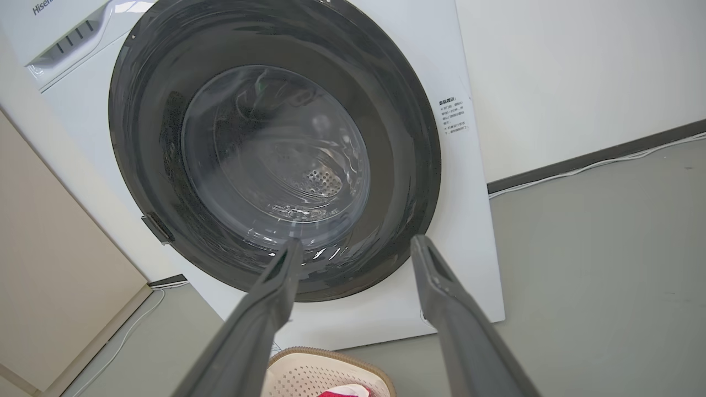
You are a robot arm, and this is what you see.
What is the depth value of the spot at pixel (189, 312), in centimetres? 97.1cm
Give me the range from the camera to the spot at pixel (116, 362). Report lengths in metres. 0.874m
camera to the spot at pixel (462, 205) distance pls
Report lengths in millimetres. 395mm
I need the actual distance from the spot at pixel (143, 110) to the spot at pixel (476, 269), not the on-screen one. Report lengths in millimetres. 556mm
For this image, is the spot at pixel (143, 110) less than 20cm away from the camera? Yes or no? no
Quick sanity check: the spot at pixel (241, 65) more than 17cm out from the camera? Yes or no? yes
